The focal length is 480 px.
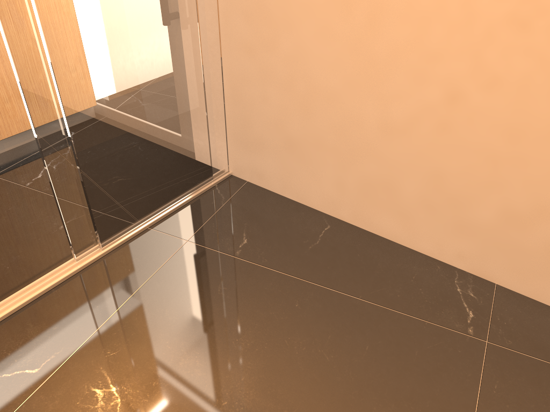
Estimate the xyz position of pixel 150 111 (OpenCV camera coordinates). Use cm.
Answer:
(-55, -42, 210)

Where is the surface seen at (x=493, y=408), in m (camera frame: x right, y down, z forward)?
(0.71, 0.66, 1.54)

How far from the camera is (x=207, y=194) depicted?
8.42 feet

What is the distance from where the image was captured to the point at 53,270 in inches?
80.5

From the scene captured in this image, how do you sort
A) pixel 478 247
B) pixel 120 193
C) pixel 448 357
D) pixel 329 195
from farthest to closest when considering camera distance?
pixel 329 195, pixel 120 193, pixel 478 247, pixel 448 357

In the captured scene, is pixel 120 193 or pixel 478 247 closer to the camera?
pixel 478 247

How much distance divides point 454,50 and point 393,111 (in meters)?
0.34

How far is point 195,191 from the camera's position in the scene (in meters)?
2.54

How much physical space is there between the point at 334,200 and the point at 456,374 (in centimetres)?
99

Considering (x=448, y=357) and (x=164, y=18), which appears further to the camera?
(x=164, y=18)

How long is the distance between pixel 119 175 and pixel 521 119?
1600mm

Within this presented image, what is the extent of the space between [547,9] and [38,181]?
2.52 meters

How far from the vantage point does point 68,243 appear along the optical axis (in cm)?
223

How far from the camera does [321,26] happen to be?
1.94 m

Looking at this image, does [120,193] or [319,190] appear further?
[319,190]

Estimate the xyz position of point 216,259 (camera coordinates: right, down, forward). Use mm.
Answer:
(-261, 240, 2135)

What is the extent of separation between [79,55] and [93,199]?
591 mm

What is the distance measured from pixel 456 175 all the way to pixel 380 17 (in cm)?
68

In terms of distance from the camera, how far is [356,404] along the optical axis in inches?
61.2

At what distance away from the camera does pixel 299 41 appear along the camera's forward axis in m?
2.04

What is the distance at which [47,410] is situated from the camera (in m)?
1.54

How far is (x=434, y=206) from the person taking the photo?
2.02 m

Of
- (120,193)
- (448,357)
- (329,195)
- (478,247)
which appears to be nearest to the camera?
(448,357)
